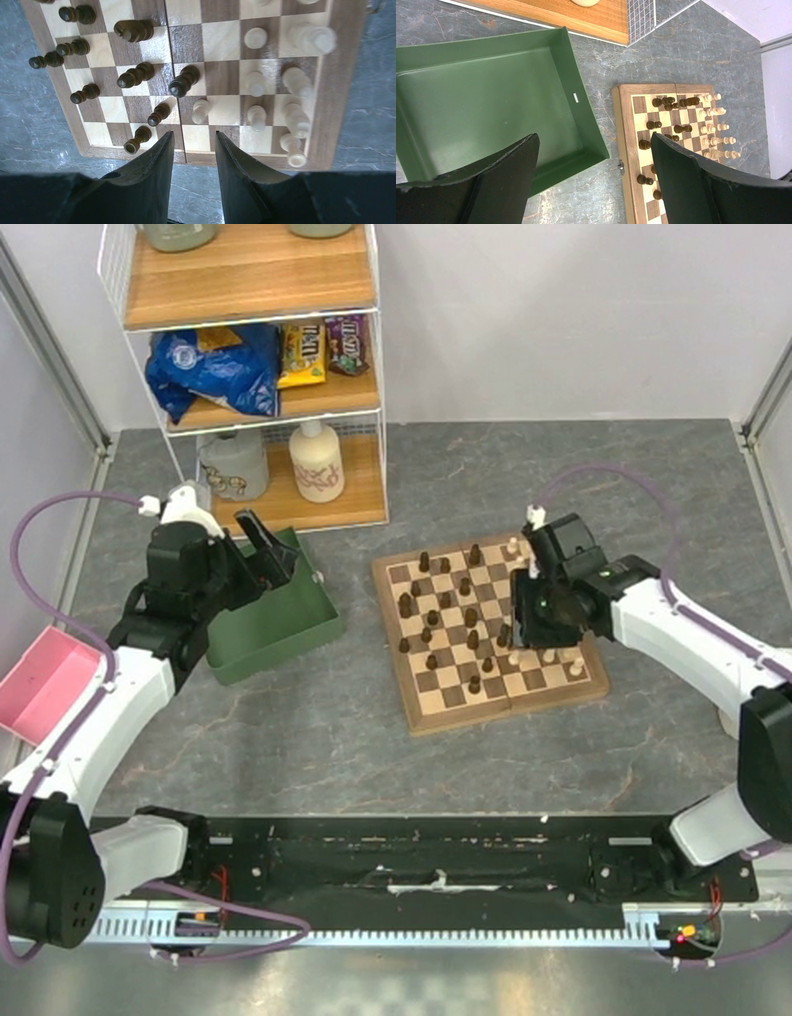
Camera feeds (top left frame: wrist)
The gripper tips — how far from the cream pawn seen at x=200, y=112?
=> 34mm
